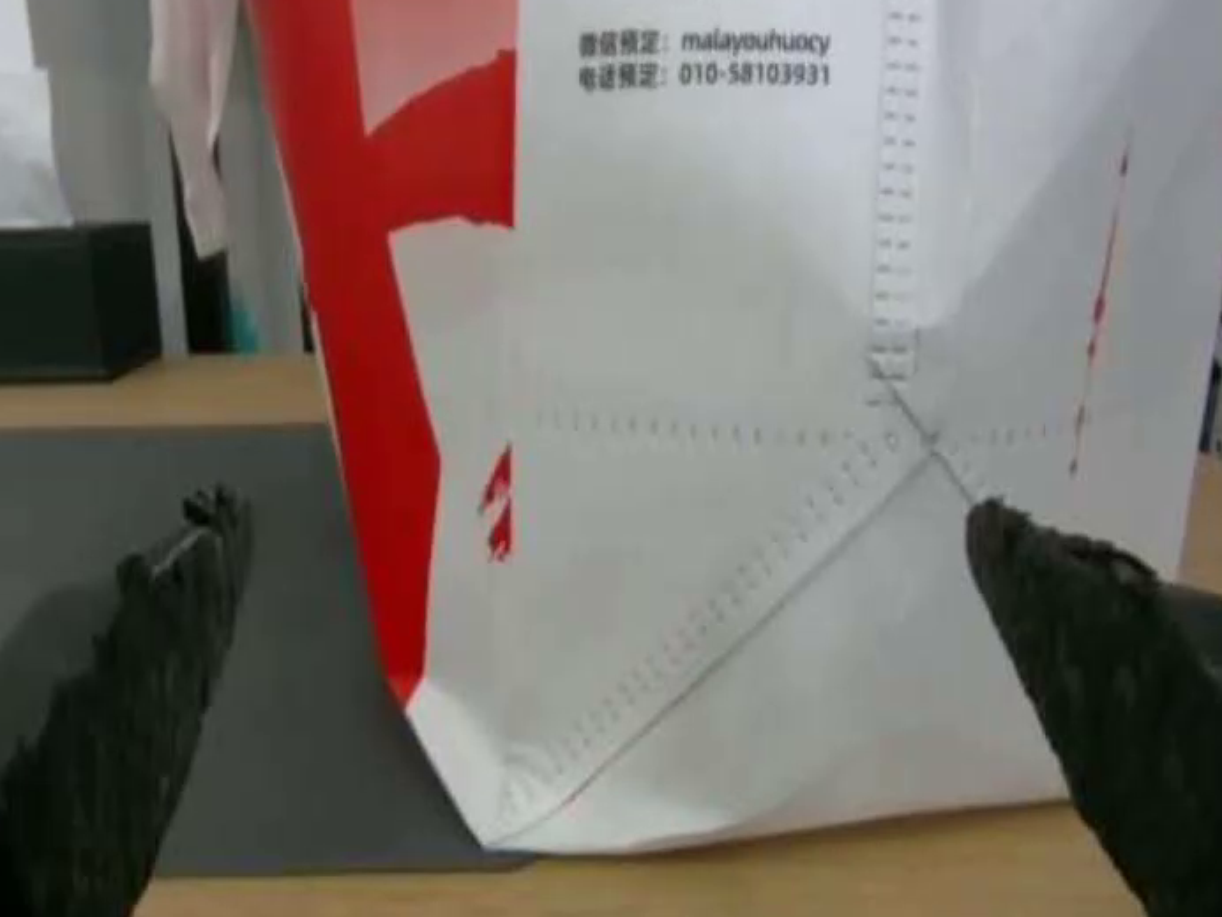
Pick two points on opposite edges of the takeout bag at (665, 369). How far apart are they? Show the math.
True size ≈ 22.0 cm
Opposite edges: (325, 369), (1208, 369)
Apparent size = 1208 - 325 = 883 px
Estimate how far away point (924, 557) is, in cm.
20.4
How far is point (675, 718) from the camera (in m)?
0.21
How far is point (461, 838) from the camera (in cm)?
24.1
